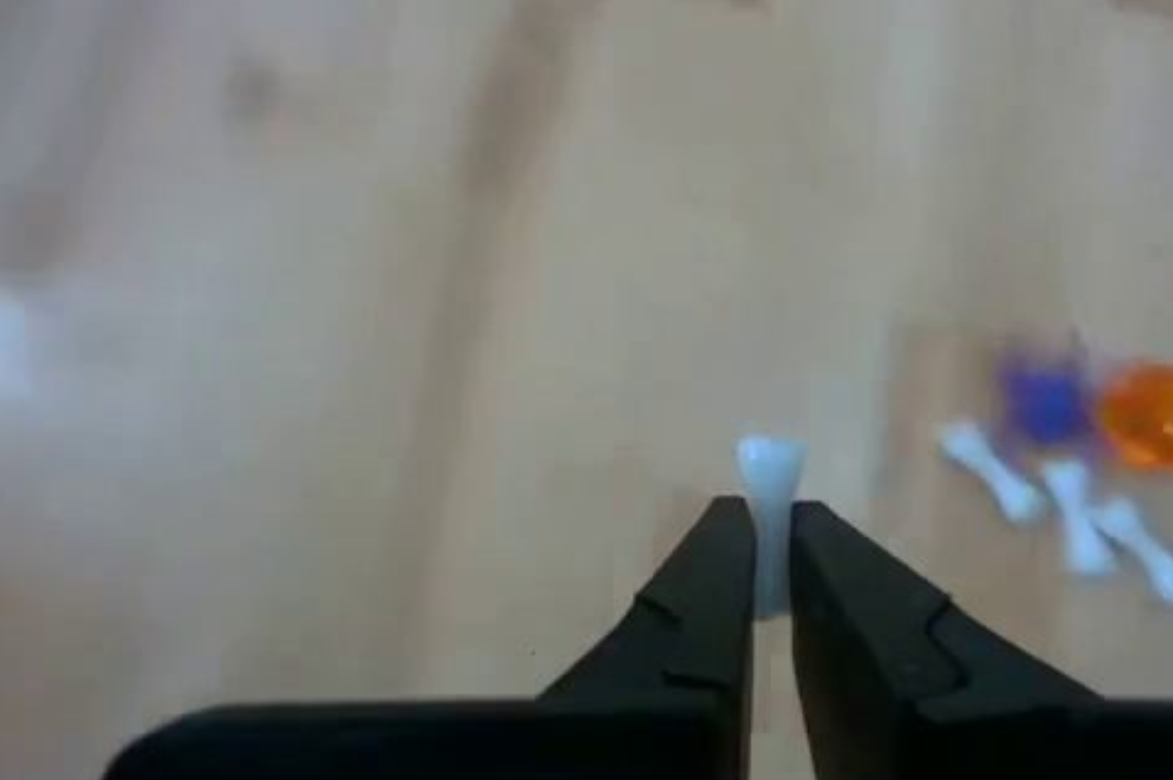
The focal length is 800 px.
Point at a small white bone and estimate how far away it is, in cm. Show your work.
Pixel: (1022, 501)
Edge pixels: (948, 427), (1036, 518)
Apparent size = sqrt((1036 - 948)^2 + (518 - 427)^2) = 127 px
True size ≈ 2.7 cm
Distance = focal length * true size / apparent size = 800 * 2.7 / 127 = 17.0 cm
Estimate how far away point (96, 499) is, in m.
0.181
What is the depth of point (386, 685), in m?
0.171
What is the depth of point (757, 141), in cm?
19.6
